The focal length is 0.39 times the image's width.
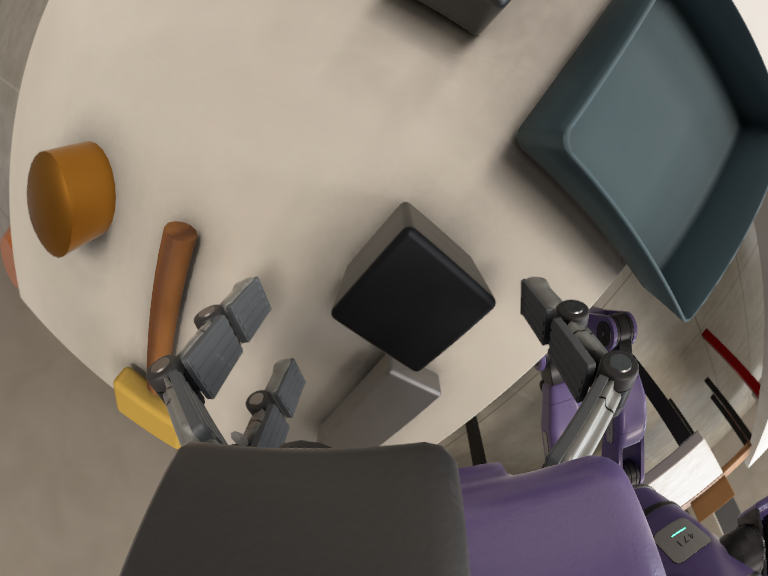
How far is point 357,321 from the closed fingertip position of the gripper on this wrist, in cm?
2.2

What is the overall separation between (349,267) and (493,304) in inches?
3.40

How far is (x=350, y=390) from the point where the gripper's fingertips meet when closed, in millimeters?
128

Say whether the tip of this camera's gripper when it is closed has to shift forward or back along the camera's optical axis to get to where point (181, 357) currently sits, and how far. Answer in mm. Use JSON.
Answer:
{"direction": "back", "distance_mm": 61}

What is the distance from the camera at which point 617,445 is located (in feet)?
1.722

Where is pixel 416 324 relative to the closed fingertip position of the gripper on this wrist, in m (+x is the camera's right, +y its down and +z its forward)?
(0.009, 0.003, -0.009)

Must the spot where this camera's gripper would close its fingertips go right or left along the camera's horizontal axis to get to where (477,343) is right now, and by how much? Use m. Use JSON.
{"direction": "right", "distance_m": 0.065}

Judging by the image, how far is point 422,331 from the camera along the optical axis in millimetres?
146

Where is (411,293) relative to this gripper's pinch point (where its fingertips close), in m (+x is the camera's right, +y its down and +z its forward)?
(0.005, -0.012, -0.017)

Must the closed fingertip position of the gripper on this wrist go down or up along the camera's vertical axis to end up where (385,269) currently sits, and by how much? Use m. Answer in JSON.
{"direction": "up", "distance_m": 0.023}

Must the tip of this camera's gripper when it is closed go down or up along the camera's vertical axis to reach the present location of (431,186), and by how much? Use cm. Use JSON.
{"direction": "up", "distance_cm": 7.5}

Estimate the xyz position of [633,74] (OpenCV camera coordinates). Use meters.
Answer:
(0.169, -0.144, 0.118)

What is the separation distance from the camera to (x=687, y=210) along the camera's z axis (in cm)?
15.6

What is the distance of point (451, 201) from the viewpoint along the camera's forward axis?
17.5cm

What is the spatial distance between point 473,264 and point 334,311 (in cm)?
8.4

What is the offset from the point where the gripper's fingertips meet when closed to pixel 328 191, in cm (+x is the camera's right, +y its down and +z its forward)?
(-4.1, -7.3, 2.1)

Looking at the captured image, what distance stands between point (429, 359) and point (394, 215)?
8.0 cm

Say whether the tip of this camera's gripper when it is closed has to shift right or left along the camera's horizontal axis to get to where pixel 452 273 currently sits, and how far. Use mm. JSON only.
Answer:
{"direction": "right", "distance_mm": 23}

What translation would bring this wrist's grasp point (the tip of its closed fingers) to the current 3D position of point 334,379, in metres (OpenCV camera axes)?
(-0.049, 0.063, 0.093)

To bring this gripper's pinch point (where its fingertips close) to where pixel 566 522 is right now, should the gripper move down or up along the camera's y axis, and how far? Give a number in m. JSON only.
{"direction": "down", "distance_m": 0.016}
